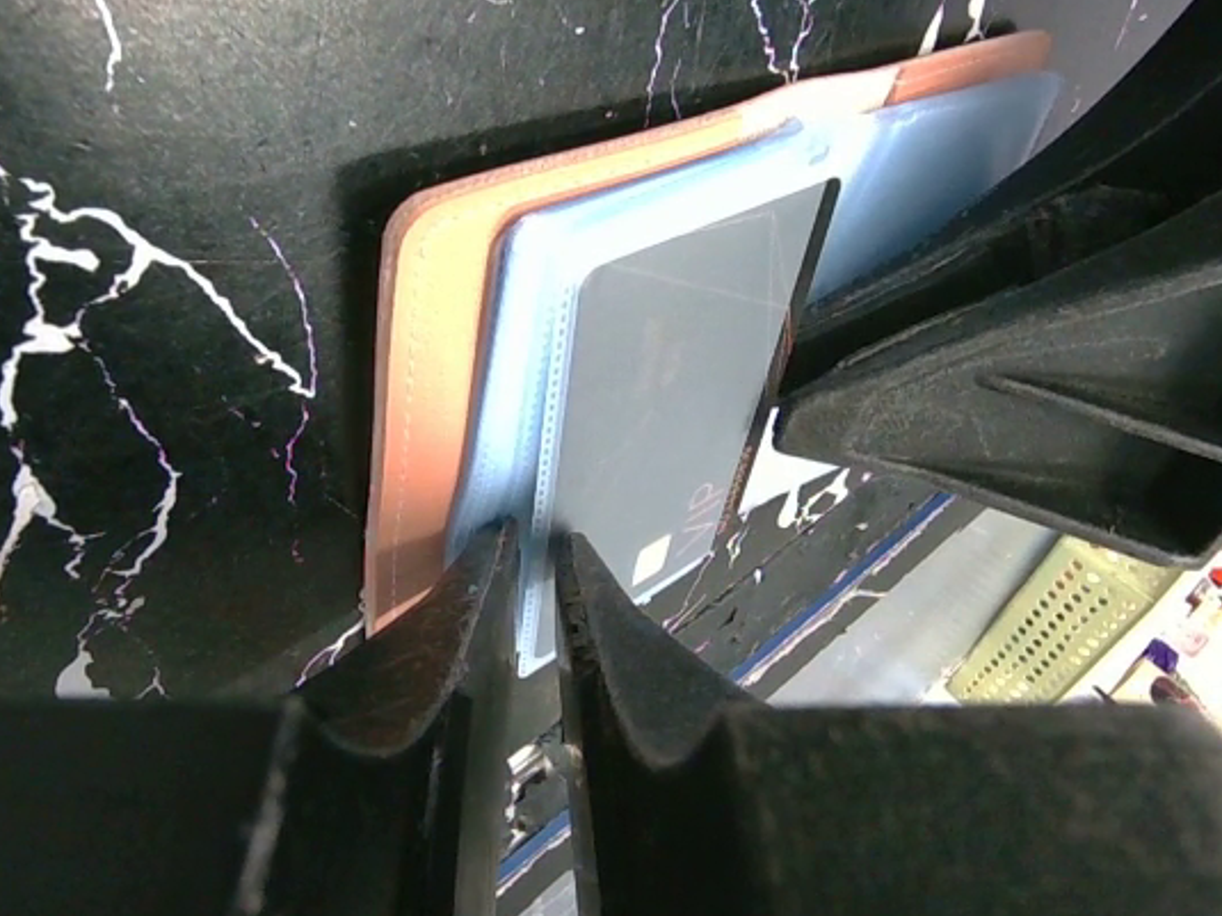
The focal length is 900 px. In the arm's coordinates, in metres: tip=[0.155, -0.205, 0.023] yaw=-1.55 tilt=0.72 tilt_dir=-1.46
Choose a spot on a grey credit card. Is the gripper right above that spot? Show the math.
Grey credit card: at (679, 318)
Going straight down, the gripper lands at: (532, 540)
Offset right in the picture ≈ 0.026 m
Offset up in the picture ≈ 0.036 m
Picture right, in the arm's axes = (cos(yaw), sin(yaw)) = (cos(-1.55), sin(-1.55)) = (0.021, -1.000)
Picture up, in the arm's axes = (-sin(yaw), cos(yaw)) = (1.000, 0.021)
Move = offset right · picture right + offset up · picture up = 0.026 · (0.021, -1.000) + 0.036 · (1.000, 0.021) = (0.037, -0.025) m
Target = tip + move = (0.155, -0.205) + (0.037, -0.025) = (0.192, -0.230) m
Length of the move = √(0.037² + (-0.025)²) = 0.045 m
Lined up (within 0.02 m)? 0.045 ≥ 0.02, so no
